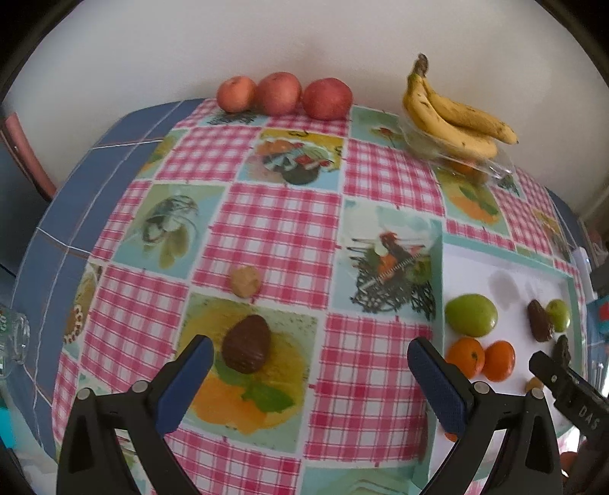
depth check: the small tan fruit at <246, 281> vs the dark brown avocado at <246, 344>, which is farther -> The small tan fruit.
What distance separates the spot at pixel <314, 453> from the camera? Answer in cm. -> 13.9 centimeters.
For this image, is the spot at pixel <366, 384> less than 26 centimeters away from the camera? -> Yes.
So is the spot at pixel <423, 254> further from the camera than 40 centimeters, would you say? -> No.
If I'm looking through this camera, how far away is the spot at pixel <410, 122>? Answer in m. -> 0.242 meters.
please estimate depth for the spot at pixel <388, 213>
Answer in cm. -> 23.3 centimeters.
